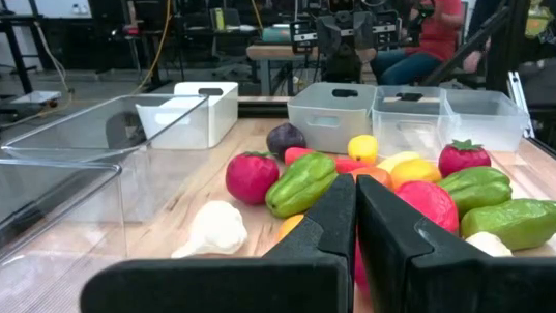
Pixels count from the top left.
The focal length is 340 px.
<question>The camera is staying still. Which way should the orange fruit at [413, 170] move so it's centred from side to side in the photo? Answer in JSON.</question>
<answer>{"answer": "left"}</answer>
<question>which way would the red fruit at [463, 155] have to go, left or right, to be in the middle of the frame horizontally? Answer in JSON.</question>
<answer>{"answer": "left"}</answer>
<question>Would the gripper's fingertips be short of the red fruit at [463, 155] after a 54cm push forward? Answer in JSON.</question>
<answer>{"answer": false}</answer>
